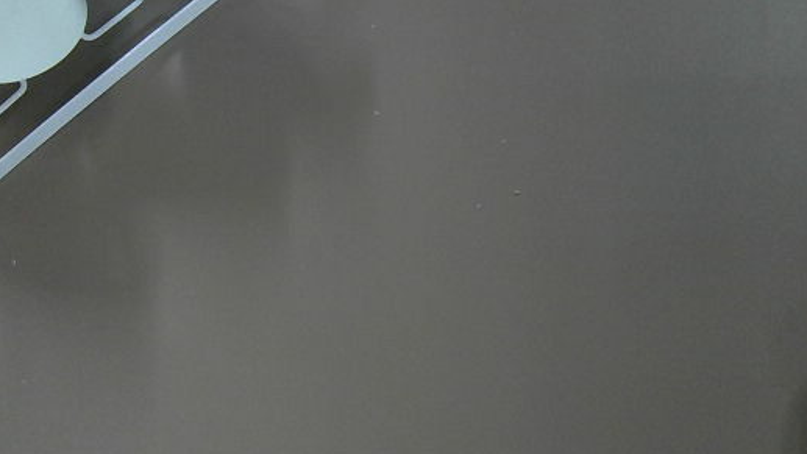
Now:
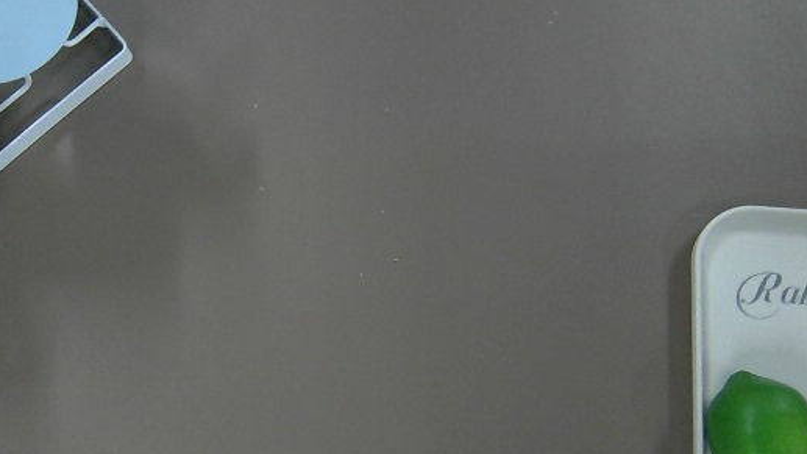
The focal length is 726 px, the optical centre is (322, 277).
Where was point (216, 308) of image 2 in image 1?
[324, 235]
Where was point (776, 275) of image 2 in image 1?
out of view
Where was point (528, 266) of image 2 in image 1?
[660, 205]
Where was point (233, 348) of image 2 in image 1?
[341, 277]
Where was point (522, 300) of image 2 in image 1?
[651, 241]
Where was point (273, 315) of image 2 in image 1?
[384, 245]
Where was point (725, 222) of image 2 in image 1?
out of view
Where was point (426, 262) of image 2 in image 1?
[549, 197]
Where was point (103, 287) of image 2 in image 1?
[210, 209]
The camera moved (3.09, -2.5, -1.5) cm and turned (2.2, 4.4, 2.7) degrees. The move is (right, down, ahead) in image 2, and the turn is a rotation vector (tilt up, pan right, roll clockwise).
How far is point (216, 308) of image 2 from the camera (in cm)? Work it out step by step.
Same point in image 1: (324, 235)
Lens distortion: small
With the camera's turn undone = (324, 235) rotated by (-2.2, -4.4, -2.7) degrees = (267, 264)
Parallax in x = 267 - 216 = 51 px
Pixels from centre = 267 - 322 = -55 px
Depth = (focal length · move right - pixels from centre · move ahead) / parallax = (726 · 3.09 - (-55) · (-1.5)) / 51 = (2243.34 - 82.5) / 51 = 2160.84 / 51 = 42.4 cm
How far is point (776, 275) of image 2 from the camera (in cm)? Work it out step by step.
Same point in image 1: out of view, so can't triangulate
Estimated depth ≈ 41.7 cm
